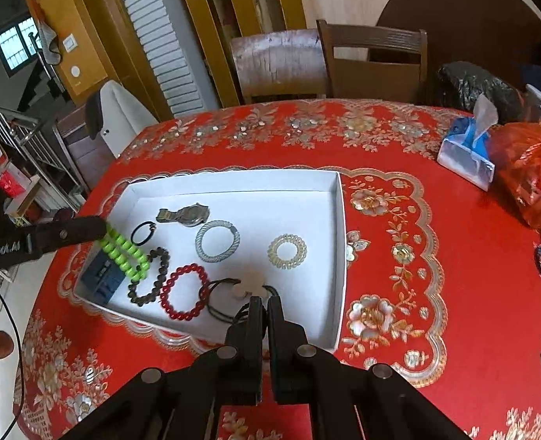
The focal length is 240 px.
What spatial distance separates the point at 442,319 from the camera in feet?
0.599

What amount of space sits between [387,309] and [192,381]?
20.3 centimetres

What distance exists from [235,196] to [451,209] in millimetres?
302

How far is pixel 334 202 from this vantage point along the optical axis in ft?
0.970

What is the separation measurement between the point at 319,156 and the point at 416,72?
0.672 meters

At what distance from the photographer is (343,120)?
423mm

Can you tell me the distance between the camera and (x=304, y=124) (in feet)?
1.412

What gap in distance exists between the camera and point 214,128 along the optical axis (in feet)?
1.599

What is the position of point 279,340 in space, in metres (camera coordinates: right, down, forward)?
(0.004, 0.046, 0.085)

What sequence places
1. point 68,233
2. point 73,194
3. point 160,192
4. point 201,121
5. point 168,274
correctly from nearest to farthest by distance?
point 68,233 → point 168,274 → point 160,192 → point 201,121 → point 73,194

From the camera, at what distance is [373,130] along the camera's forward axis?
392 millimetres

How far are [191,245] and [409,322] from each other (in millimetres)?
263

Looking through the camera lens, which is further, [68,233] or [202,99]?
[202,99]

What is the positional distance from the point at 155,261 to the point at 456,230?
38.7cm

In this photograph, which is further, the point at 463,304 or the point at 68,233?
the point at 463,304

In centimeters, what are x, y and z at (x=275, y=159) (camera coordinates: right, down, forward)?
(0.9, -9.6, 37.4)

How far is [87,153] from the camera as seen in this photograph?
0.797m

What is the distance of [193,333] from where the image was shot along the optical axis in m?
0.218

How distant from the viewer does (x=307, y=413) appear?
157 millimetres

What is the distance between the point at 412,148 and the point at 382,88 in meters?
0.515

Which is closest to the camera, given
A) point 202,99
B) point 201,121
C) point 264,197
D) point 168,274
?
point 168,274

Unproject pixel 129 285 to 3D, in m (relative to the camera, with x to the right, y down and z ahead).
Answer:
(-0.176, 0.079, 0.257)
